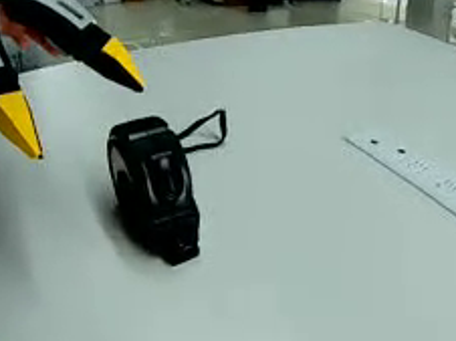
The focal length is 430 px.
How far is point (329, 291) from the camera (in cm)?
27.7
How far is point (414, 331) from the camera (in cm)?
23.8
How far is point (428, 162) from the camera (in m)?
0.41
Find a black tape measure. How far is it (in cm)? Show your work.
Location: (150, 174)
Edge pixels: (165, 121), (180, 262)
Apparent size = √((180 - 165)² + (262 - 121)²) = 142 px
Physical size ≈ 10.2 cm
Distance = focal length × physical size / apparent size = 430 × 10.2 / 142 = 30.9 cm
